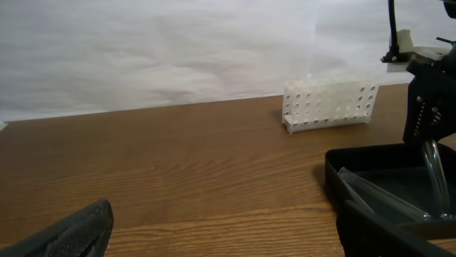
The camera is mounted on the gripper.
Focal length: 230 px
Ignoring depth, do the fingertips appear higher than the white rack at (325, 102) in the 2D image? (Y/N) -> N.
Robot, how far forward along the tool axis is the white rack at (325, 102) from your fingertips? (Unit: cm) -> 36.4
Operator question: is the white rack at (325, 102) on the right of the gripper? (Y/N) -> Y.
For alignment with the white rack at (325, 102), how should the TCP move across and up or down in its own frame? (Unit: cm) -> right by 19.0, then down by 8.0
